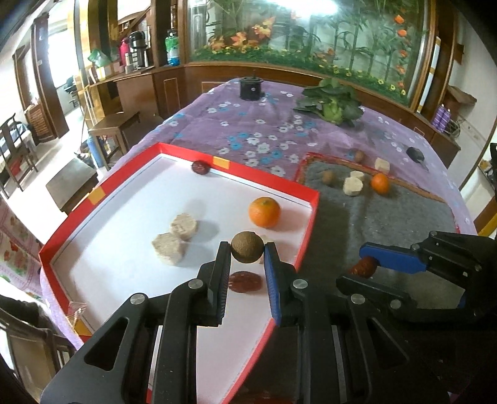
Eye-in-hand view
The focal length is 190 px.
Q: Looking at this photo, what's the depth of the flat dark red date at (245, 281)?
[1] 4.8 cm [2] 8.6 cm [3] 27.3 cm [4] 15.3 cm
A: [4]
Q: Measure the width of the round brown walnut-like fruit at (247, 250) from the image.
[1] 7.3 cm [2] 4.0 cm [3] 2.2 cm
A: [3]
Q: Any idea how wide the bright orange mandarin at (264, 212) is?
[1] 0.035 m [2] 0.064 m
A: [1]
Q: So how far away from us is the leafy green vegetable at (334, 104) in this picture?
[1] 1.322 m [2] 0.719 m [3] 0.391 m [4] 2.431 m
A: [3]
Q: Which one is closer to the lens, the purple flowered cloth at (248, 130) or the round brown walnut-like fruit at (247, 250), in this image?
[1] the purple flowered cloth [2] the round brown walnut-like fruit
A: [2]
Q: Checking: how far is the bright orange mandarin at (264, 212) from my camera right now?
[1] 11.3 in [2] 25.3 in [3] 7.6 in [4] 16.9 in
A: [3]
